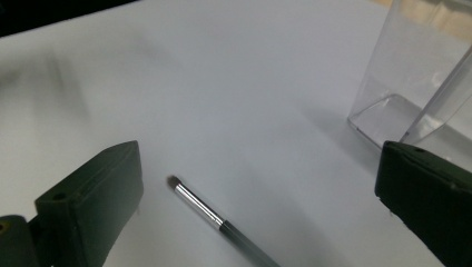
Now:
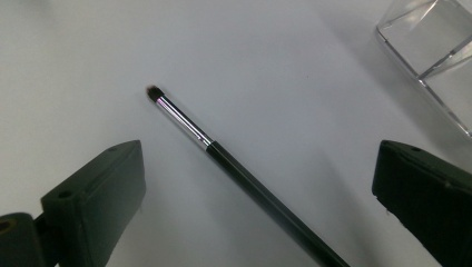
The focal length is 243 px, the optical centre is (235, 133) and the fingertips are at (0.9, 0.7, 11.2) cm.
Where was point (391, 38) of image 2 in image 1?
[361, 126]
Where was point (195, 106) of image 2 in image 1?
[208, 190]
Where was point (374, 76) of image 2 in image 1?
[354, 156]
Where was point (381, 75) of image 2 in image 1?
[359, 154]
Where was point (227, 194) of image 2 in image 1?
out of view
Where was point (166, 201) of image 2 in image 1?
out of view
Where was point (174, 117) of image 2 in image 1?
[190, 201]
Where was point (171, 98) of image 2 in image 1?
[188, 185]
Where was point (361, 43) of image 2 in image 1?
[338, 131]
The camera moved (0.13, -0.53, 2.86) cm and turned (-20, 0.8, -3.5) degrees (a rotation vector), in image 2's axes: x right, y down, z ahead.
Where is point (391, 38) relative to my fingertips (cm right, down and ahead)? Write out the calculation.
In image 1: (361, 126)
Lens distortion: small
With the camera's turn undone = (361, 126) rotated by (20, -0.8, 3.5) degrees = (368, 45)
Shift in x = 368 − 391 = -23 px
Pixels from centre = 368 − 235 = 133 px
Depth = (focal length × move right − pixels from centre × move ahead) ÷ shift = (243 × 0.13 − 133 × 2.86) ÷ (-23) = (31.59 − 380.38) ÷ (-23) = -348.79 ÷ (-23) = 15.2 cm
Right of the camera = (x − centre x) × depth ÷ focal length = (391 − 235) × 15.2 ÷ 243 = 9.8 cm
Down from the camera = (y − centre y) × depth ÷ focal length = (38 − 133) × 15.2 ÷ 243 = -5.9 cm
From the fingertips = (right, down, depth) − fingertips = (9.8, -5.9, 15.2) − (0.9, 0.7, 11.2) = (8.9, -6.6, 4.0) cm
Would closing now pinch that exact spot? no
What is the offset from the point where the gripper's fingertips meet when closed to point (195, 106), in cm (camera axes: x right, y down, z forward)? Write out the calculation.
In image 1: (208, 190)
Lens distortion: small
With the camera's turn undone = (208, 190) rotated by (20, -0.8, 3.5) degrees = (204, 102)
Shift in x = 204 − 195 = 9 px, too small to triangulate
Depth by eye ≈ 14.0 cm
Right of the camera = (x − centre x) × depth ÷ focal length = (195 − 235) × 14.0 ÷ 243 = -2.3 cm
Down from the camera = (y − centre y) × depth ÷ focal length = (106 − 133) × 14.0 ÷ 243 = -1.6 cm
From the fingertips = (right, down, depth) − fingertips = (-2.3, -1.6, 14.0) − (0.9, 0.7, 11.2) = (-3.2, -2.3, 2.8) cm
Would closing now pinch that exact spot? no
